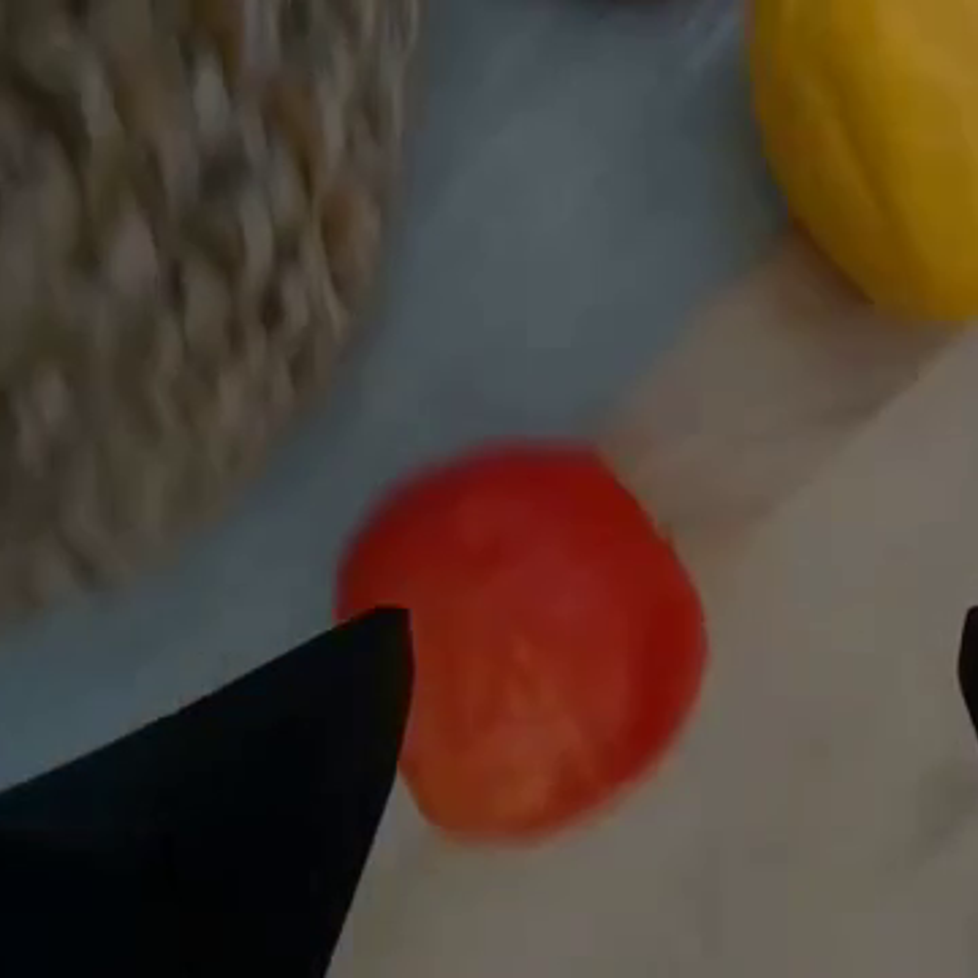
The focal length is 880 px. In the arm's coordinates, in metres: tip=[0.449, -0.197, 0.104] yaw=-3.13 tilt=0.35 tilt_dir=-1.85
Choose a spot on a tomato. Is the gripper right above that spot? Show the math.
Tomato: at (525, 639)
Going straight down, the gripper lands at: (649, 601)
Offset right in the image: about -0.022 m
Offset up in the image: about -0.006 m
Image right, in the arm's axes = (cos(yaw), sin(yaw)) = (cos(-3.13), sin(-3.13)) = (-1.000, -0.012)
Image up, in the arm's axes = (-sin(yaw), cos(yaw)) = (0.012, -1.000)
Move = offset right * image right + offset up * image up = -0.022 * (-1.000, -0.012) + (-0.006) * (0.012, -1.000) = (0.022, 0.006) m
Goal = tip + move = (0.449, -0.197) + (0.022, 0.006) = (0.471, -0.191) m
Distance to move = sqrt(0.022^2 + 0.006^2) = 0.023 m
Lined up (within 0.02 m)? 0.023 >= 0.02, so no
